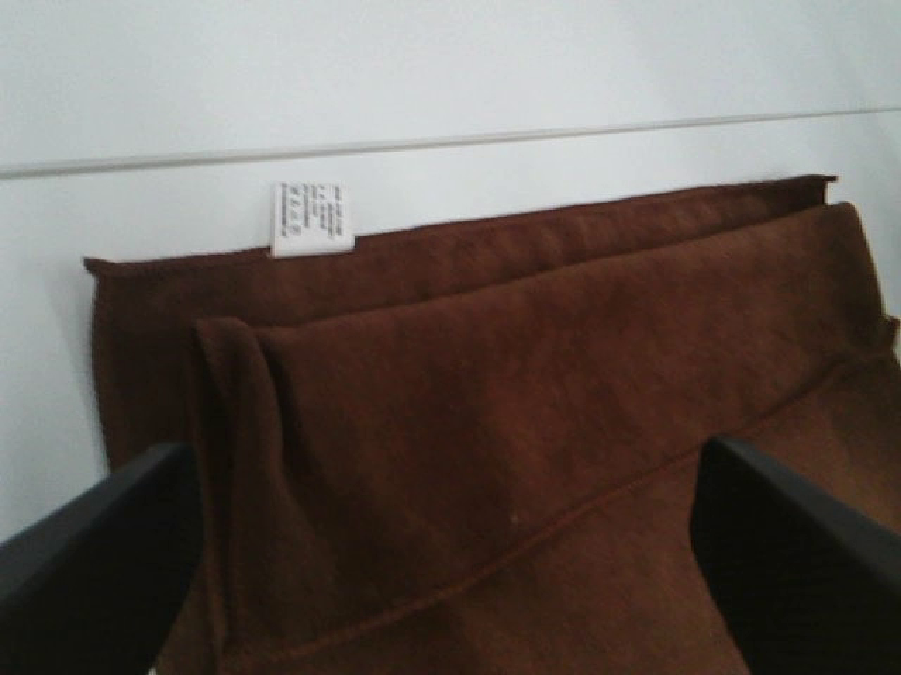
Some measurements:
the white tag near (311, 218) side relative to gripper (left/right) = left
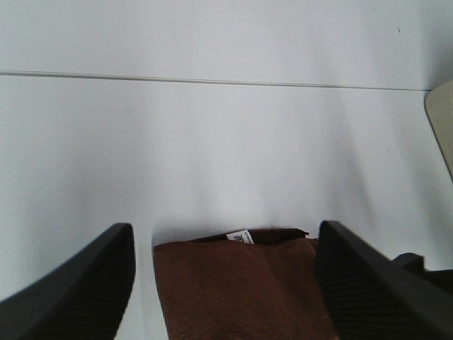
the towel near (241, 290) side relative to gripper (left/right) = right
